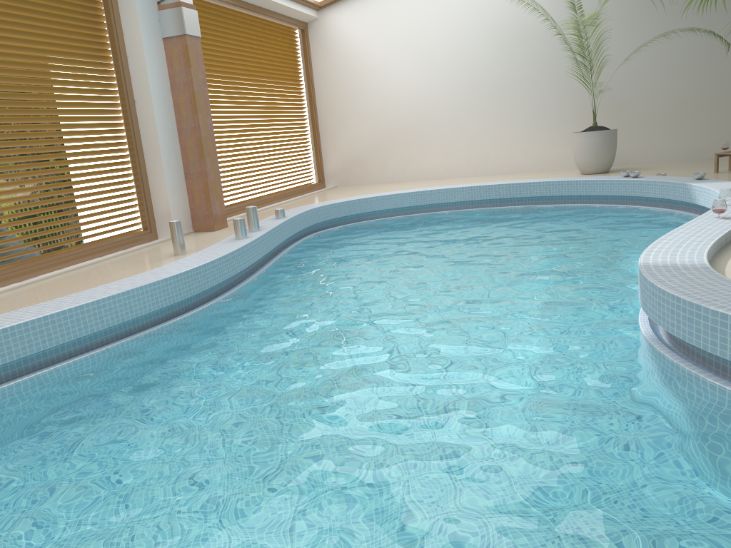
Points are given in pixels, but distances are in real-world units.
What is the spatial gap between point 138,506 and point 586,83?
33.1 feet

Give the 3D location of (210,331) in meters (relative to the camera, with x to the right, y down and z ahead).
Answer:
(-1.05, 0.39, 4.29)

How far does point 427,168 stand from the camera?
11.5m

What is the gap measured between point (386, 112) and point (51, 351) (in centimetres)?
861

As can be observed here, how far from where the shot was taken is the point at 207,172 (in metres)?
7.29

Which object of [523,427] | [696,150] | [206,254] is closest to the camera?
[523,427]

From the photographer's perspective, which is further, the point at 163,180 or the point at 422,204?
the point at 422,204

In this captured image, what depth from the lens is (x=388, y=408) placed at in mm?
2824

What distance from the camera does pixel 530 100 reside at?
10708 mm

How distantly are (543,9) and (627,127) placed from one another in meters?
2.36

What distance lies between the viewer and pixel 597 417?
255 cm

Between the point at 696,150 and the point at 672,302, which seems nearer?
the point at 672,302

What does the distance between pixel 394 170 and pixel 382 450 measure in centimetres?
961

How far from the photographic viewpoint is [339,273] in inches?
224

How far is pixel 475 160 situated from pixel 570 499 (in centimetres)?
967

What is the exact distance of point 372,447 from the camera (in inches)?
98.1

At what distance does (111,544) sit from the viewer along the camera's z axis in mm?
2033

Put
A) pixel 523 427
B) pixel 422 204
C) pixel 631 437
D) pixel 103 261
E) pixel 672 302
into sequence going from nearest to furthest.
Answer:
pixel 631 437 < pixel 523 427 < pixel 672 302 < pixel 103 261 < pixel 422 204

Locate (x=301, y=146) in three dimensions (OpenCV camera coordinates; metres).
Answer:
(-1.18, -2.36, 11.72)

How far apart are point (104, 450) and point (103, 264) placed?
3553mm

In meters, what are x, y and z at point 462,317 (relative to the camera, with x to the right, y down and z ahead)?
(0.62, 0.28, 4.03)

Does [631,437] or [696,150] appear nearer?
[631,437]

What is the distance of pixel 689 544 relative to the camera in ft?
5.79
